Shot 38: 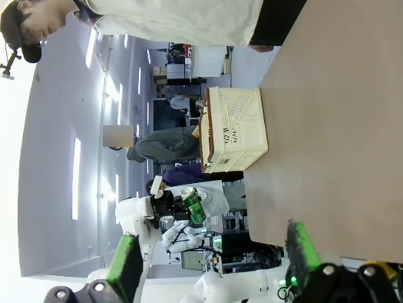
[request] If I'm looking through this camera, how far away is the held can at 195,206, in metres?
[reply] Around 0.92 m.
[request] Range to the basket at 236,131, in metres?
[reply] Around 0.96 m.
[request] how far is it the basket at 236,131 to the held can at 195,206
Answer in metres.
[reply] Around 0.29 m.
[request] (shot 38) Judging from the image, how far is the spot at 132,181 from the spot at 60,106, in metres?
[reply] Around 3.11 m.
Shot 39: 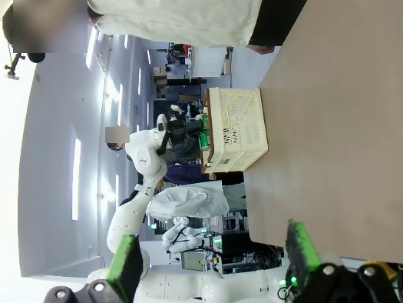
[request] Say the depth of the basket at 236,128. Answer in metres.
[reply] Around 0.96 m.
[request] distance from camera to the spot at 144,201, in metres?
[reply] Around 1.02 m.
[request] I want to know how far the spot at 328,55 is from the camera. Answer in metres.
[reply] Around 0.52 m.
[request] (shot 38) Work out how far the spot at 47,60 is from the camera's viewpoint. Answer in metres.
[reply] Around 2.62 m.
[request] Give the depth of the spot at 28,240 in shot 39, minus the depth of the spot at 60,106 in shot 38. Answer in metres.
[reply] -0.93 m.
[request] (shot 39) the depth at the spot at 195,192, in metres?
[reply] Around 2.10 m.
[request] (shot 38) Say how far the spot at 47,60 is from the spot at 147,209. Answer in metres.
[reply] Around 2.55 m.
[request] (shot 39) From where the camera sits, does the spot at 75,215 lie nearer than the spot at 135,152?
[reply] No.
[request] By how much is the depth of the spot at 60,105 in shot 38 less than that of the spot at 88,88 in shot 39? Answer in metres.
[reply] 0.93 m.
